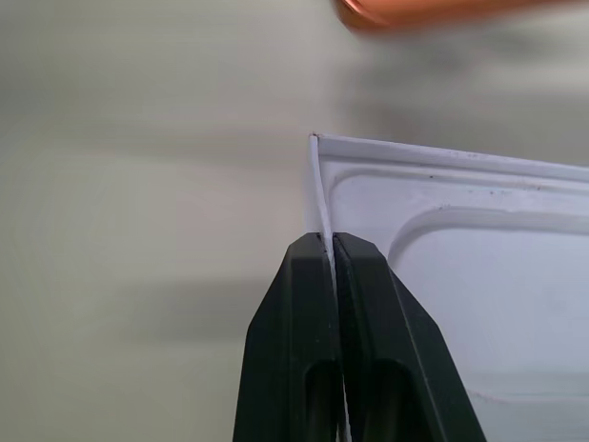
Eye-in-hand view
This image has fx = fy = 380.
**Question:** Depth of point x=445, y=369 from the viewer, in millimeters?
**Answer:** Point x=445, y=369 has a depth from the camera of 59 millimeters.

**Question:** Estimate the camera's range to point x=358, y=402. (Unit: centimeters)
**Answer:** Point x=358, y=402 has a depth from the camera of 6.2 centimeters.

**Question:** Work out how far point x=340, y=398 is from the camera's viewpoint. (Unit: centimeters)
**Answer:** The distance between the lens and point x=340, y=398 is 6.3 centimeters.

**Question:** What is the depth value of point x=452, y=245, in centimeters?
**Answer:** The depth of point x=452, y=245 is 11.7 centimeters.

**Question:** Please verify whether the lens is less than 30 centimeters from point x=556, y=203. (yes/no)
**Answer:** yes

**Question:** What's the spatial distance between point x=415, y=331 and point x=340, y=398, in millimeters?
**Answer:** Point x=415, y=331 and point x=340, y=398 sit about 17 millimeters from each other.

